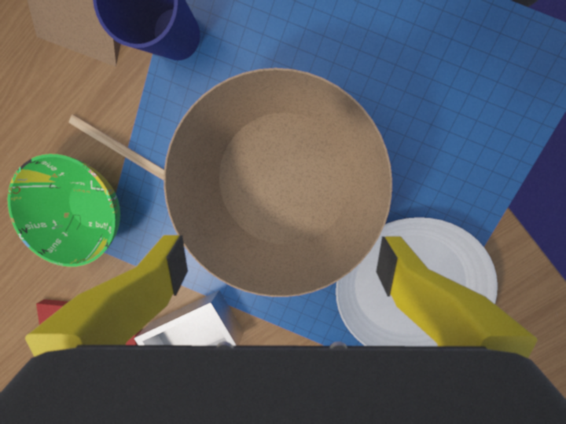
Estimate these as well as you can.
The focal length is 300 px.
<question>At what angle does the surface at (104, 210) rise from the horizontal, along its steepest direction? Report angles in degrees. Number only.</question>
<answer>0</answer>
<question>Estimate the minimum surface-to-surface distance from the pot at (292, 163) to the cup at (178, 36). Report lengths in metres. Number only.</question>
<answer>0.061</answer>
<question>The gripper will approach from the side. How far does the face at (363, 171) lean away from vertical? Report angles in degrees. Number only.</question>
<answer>22</answer>
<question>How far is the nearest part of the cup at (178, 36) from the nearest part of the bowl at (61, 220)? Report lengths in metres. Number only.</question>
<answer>0.131</answer>
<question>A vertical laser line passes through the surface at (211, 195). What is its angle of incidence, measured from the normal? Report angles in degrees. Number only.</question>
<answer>65</answer>
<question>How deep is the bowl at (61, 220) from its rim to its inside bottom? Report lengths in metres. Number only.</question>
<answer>0.048</answer>
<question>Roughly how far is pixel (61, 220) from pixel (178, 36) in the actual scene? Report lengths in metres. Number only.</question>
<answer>0.270</answer>
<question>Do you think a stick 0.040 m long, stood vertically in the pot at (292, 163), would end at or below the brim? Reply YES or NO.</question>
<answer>YES.</answer>
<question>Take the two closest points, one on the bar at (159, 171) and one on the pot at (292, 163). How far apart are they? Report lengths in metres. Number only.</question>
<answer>0.050</answer>
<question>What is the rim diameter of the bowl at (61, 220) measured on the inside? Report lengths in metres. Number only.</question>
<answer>0.122</answer>
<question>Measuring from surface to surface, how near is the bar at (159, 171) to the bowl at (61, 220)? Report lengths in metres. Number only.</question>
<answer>0.033</answer>
